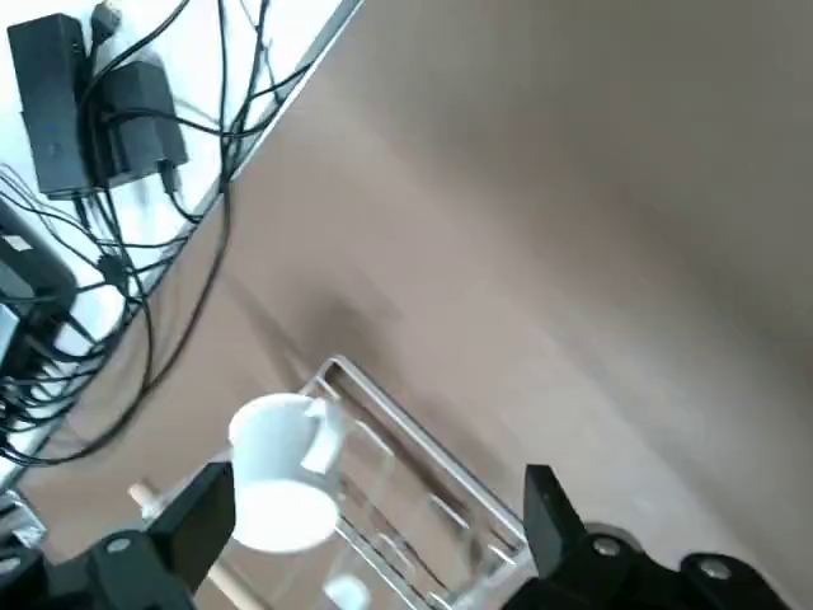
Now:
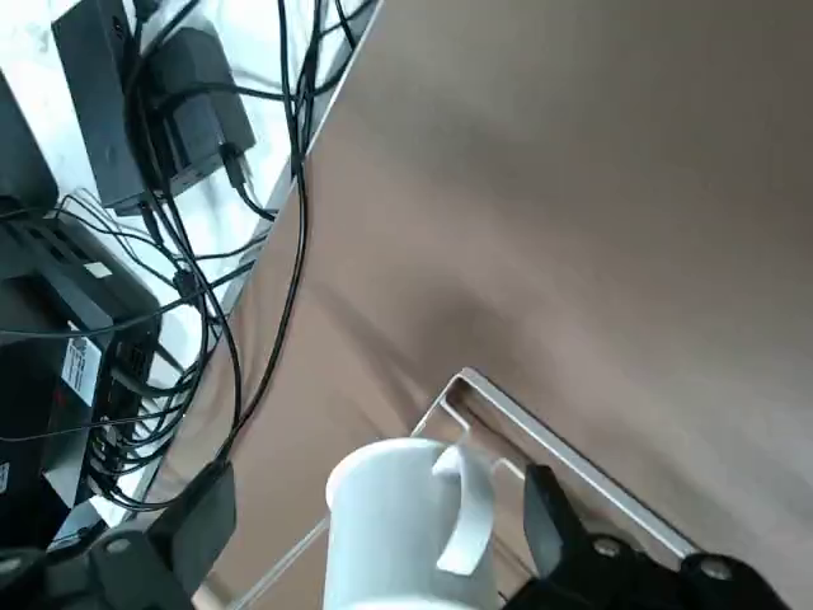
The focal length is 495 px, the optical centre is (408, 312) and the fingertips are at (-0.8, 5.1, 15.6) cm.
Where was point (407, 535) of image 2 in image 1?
[284, 447]
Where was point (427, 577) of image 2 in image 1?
[294, 470]
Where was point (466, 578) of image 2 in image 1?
[317, 472]
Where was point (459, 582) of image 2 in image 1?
[312, 473]
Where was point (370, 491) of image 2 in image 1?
[263, 423]
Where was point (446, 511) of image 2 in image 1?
[309, 436]
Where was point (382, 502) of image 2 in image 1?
[270, 429]
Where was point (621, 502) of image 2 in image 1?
[438, 455]
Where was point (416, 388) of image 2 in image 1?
[302, 368]
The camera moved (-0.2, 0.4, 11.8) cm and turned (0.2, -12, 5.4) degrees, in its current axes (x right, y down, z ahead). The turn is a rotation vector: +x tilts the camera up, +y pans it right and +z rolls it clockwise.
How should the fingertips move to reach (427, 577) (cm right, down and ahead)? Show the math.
Same point in image 1: (294, 470)
Lens distortion: small
Without the rotation = (294, 470) rotated by (-0.2, 12, -5.4) degrees = (414, 473)
Shift in y = 473 - 577 = -104 px
Pixels from centre = 473 - 312 = 161 px
Depth = (focal length * move down - pixels from centre * move ahead) / shift = (495 * 0.4 - 161 * 11.8) / (-104) = (198 - 1899.8) / (-104) = -1701.8 / (-104) = 16.4 cm
Right of the camera = (x - centre x) * depth / focal length = (427 - 408) * 16.4 / 495 = 0.6 cm
Down from the camera = (y - centre y) * depth / focal length = (577 - 312) * 16.4 / 495 = 8.8 cm
Offset = (right, down, depth) - fingertips = (0.6, 8.8, 16.4) - (-0.8, 5.1, 15.6) = (1.4, 3.7, 0.8) cm
Between the fingers? no
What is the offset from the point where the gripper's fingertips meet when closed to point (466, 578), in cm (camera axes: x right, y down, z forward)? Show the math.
Same point in image 1: (317, 472)
Lens distortion: small
Without the rotation = (317, 472) rotated by (-0.2, 12, -5.4) degrees = (437, 475)
Shift in y = 475 - 578 = -103 px
Pixels from centre = 475 - 312 = 163 px
Depth = (focal length * move down - pixels from centre * move ahead) / shift = (495 * 0.4 - 163 * 11.8) / (-103) = (198 - 1923.4) / (-103) = -1725.4 / (-103) = 16.8 cm
Right of the camera = (x - centre x) * depth / focal length = (466 - 408) * 16.8 / 495 = 2.0 cm
Down from the camera = (y - centre y) * depth / focal length = (578 - 312) * 16.8 / 495 = 9.0 cm
Offset = (right, down, depth) - fingertips = (2.0, 9.0, 16.8) - (-0.8, 5.1, 15.6) = (2.8, 3.9, 1.2) cm
Between the fingers? no
